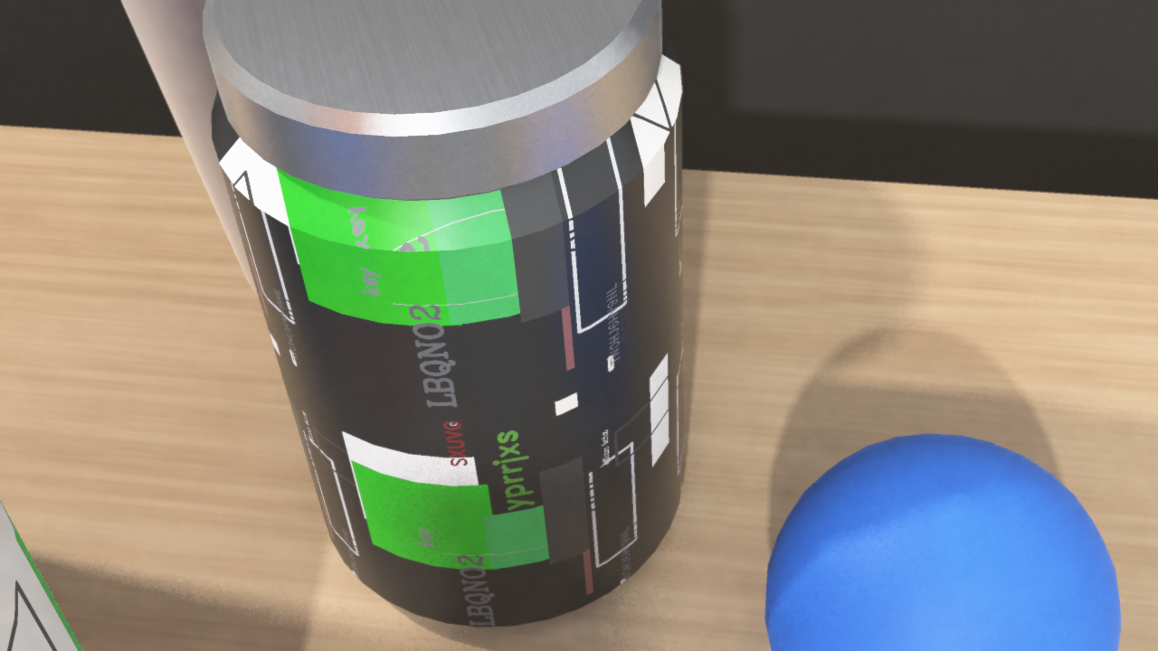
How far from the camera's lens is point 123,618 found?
28.8 centimetres

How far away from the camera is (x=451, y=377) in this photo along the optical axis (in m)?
0.225

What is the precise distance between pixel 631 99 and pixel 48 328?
0.615ft

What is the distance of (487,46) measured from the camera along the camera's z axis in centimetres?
20.4

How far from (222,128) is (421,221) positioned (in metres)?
0.039

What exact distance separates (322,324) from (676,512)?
10.1 cm

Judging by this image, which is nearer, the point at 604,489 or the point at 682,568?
the point at 604,489

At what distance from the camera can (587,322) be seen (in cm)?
22.6

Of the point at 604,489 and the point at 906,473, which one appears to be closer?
the point at 906,473

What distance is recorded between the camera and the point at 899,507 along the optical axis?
22.8 cm

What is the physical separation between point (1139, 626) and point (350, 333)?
0.156m

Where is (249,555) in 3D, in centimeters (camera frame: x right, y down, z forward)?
(-6.5, 4.5, 29.6)

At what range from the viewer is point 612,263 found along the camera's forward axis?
0.221 metres

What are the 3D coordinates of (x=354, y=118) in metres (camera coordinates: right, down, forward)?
(-0.029, -0.027, 0.196)

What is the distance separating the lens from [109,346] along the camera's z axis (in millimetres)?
338

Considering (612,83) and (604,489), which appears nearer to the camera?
(612,83)

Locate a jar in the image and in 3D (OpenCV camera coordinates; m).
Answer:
(468, 282), at (-0.016, -0.006, 0.211)

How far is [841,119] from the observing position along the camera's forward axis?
55.1 cm
